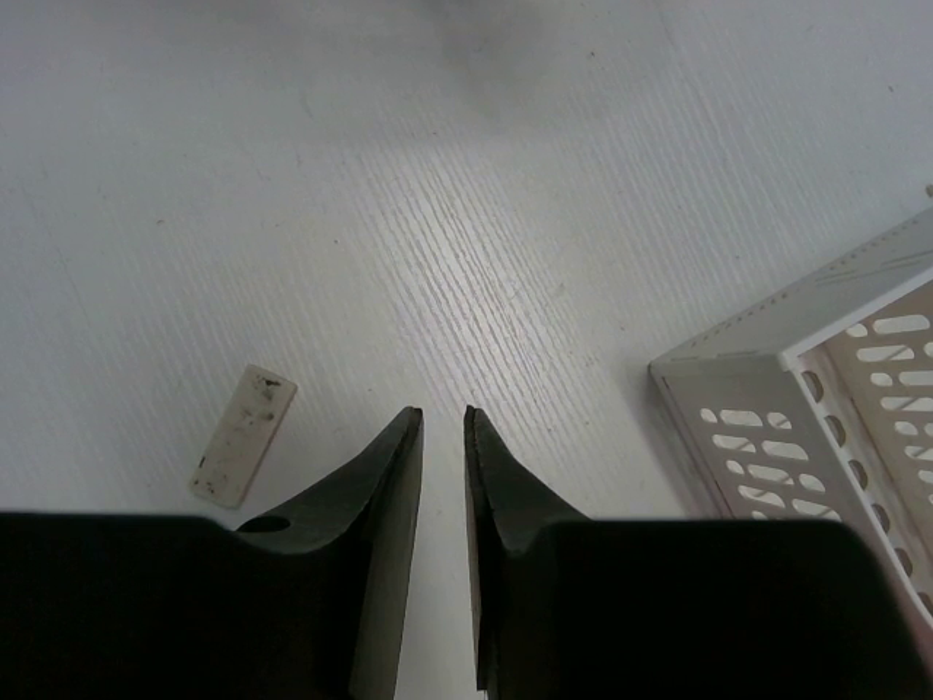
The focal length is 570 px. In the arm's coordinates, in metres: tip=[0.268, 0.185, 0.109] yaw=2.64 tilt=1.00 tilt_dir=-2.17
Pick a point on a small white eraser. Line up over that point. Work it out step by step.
Small white eraser: pixel (264, 394)
Where the gripper would land: (418, 420)
Offset right in the image ≈ -0.063 m
Offset up in the image ≈ 0.010 m
Image right, in the arm's axes = (cos(yaw), sin(yaw)) = (cos(2.64), sin(2.64)) = (-0.877, 0.481)
Image up, in the arm's axes = (-sin(yaw), cos(yaw)) = (-0.481, -0.877)
Move = offset right × image right + offset up × image up = -0.063 × (-0.877, 0.481) + 0.010 × (-0.481, -0.877) = (0.050, -0.039) m
Target = tip + move = (0.268, 0.185) + (0.050, -0.039) = (0.318, 0.146) m
Length of the move = √(0.050² + (-0.039)²) = 0.063 m
Lined up to begin with (within 0.02 m)? 0.063 ≥ 0.02, so no
